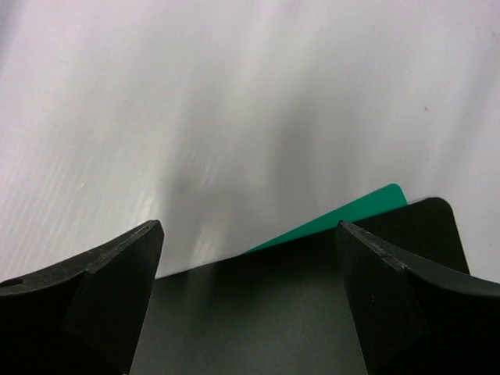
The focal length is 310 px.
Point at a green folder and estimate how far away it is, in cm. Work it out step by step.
Position in the image: (387, 198)
Endpoints: (266, 241), (402, 192)
Apparent span = √((402 - 266)² + (241 - 192)²) = 145 px
Physical span ≈ 8.3 cm
Depth = focal length × physical span / apparent span = 310 × 8.3 / 145 = 17.7 cm
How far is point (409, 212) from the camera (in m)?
0.176
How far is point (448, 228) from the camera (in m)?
0.177
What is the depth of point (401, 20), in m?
0.175
